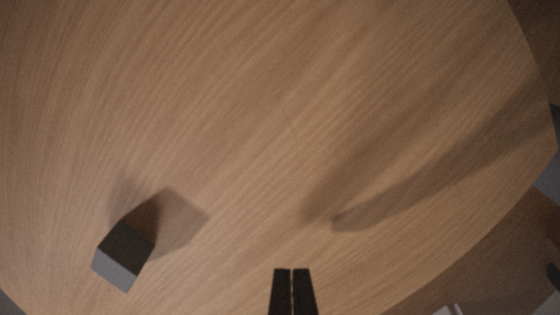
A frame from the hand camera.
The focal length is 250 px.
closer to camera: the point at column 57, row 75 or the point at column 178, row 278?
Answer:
the point at column 57, row 75
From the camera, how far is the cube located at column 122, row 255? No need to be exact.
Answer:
about 106 mm
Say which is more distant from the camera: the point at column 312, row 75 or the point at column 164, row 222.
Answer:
the point at column 164, row 222
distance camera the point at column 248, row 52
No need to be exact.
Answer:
about 90 mm
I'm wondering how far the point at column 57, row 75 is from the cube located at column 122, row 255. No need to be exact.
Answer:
about 101 mm
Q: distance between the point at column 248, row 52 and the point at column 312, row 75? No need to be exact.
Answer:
about 26 mm
